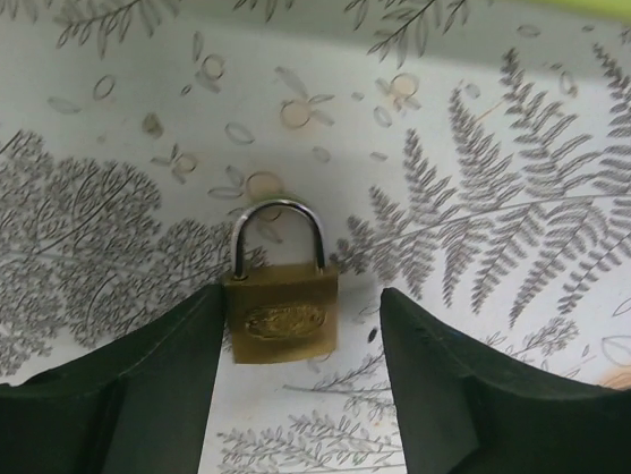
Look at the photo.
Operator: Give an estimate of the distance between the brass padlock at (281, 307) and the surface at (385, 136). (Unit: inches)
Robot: approx. 2.6 in
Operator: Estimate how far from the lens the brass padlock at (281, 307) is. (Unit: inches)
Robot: approx. 5.9 in
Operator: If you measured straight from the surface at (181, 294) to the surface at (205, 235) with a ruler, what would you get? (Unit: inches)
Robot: approx. 0.9 in
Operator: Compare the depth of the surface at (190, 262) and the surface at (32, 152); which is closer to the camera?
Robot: the surface at (32, 152)
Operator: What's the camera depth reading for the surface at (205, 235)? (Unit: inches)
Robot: approx. 5.6 in
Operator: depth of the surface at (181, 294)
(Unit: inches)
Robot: approx. 5.8 in
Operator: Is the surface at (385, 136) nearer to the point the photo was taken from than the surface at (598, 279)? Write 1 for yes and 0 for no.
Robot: 1
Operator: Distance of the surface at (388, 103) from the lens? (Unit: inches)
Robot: approx. 5.3 in
